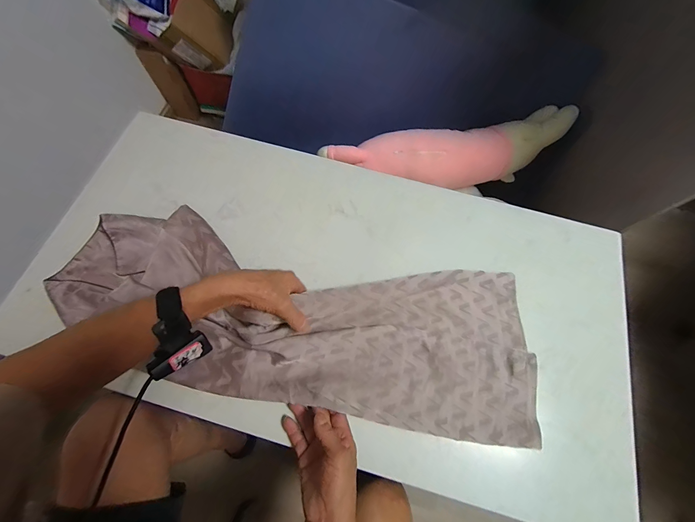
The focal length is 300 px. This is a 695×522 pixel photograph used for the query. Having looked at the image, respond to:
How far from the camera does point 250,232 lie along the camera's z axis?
53.0 cm

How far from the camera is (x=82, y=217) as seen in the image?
52.5 cm

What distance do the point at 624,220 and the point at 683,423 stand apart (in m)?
0.77

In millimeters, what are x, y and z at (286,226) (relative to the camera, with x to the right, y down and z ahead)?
(-111, -64, 543)

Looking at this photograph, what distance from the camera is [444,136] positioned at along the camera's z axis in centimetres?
71.0

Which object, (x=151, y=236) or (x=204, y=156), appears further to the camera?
(x=204, y=156)

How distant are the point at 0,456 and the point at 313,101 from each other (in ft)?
2.15

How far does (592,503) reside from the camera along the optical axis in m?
0.39

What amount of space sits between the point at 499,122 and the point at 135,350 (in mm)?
849

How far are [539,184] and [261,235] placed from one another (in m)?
0.72

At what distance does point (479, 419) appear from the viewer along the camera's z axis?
432mm

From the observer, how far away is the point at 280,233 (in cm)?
53.9

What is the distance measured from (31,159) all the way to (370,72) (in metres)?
0.58

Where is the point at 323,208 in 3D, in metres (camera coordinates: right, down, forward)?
(-0.044, -0.098, 0.555)

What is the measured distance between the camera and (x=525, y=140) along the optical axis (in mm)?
684

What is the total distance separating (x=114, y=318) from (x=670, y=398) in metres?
1.45

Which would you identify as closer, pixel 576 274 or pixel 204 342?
pixel 204 342

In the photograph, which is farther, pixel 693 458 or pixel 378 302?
pixel 693 458

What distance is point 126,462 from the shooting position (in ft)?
1.30

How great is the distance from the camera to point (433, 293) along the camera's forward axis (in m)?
0.50

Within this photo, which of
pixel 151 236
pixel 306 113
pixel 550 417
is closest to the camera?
pixel 550 417

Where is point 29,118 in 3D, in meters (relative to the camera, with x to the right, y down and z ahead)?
(-0.431, -0.193, 0.404)

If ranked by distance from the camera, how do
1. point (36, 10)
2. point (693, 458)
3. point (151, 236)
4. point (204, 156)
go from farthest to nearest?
point (693, 458) → point (204, 156) → point (151, 236) → point (36, 10)
